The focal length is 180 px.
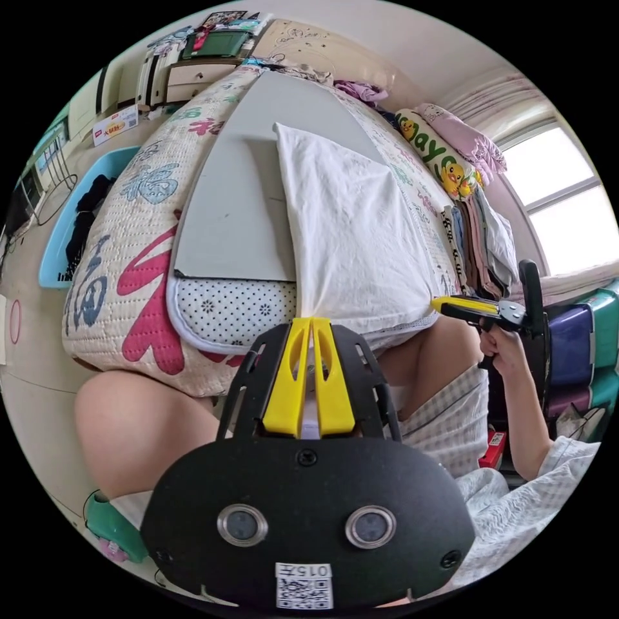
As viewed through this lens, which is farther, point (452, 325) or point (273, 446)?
point (452, 325)

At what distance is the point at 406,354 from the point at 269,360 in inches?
14.52

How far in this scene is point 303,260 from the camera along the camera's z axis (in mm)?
170

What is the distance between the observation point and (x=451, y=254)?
0.50m

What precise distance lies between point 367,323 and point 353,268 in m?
0.07

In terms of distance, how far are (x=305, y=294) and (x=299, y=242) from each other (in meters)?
0.06

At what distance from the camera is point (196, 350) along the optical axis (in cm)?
13.4

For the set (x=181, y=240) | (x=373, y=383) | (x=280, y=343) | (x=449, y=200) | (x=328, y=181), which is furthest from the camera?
(x=449, y=200)

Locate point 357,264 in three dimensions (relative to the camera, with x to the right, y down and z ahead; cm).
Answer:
(5.3, -6.1, 20.6)

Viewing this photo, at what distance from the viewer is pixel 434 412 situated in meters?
0.25

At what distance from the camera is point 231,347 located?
0.14m

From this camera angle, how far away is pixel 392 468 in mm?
40

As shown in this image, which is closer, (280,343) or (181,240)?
(280,343)

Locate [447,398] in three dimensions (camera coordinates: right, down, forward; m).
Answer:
(0.244, 0.149, 0.252)

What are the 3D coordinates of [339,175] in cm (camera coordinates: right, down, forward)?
(4.2, -22.0, 23.2)

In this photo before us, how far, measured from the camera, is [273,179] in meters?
0.19

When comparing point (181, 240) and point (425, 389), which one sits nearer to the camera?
point (181, 240)

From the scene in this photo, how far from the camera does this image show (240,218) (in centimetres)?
15.7

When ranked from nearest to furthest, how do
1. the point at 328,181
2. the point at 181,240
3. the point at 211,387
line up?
the point at 181,240, the point at 211,387, the point at 328,181

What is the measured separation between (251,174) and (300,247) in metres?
0.12

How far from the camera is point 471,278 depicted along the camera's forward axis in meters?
0.46

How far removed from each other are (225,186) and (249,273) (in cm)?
11.3

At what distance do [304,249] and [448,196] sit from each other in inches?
55.26
